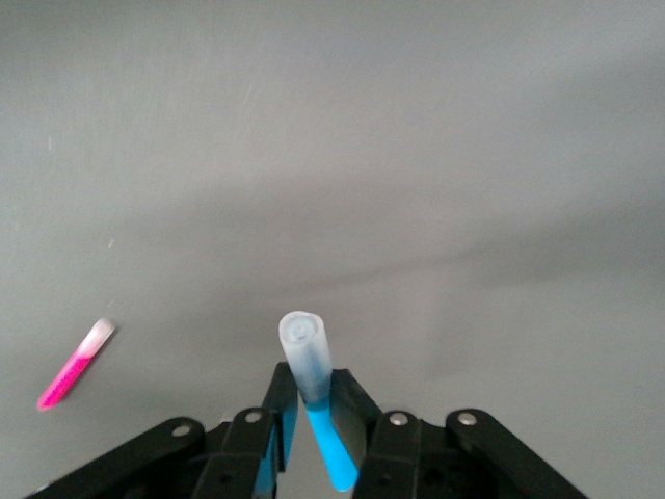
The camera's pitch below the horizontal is 66 deg.
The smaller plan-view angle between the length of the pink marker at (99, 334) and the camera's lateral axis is 48 deg.
